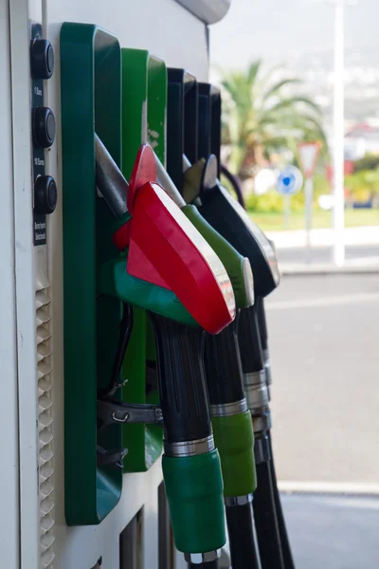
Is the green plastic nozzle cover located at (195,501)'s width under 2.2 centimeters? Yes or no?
No
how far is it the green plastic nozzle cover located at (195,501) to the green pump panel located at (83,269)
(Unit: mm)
251 millimeters
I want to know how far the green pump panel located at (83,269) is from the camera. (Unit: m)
1.412 meters
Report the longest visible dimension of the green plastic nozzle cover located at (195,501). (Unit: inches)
3.7 inches
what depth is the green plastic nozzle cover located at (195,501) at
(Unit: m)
1.370 meters
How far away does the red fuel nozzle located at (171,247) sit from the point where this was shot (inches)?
51.1 inches
